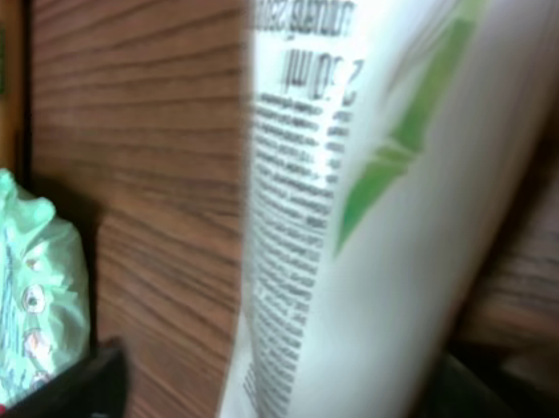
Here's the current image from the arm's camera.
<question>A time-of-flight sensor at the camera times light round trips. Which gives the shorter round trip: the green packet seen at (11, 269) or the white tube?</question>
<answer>the white tube</answer>
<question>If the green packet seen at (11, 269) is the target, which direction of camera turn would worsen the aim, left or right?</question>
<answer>right</answer>
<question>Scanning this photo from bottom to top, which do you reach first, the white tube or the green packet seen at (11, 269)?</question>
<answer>the green packet</answer>
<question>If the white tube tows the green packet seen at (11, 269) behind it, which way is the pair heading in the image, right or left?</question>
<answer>right</answer>
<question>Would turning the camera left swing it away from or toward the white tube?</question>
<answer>away from</answer>
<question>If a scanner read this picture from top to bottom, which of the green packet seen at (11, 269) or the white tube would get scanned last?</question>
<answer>the green packet</answer>
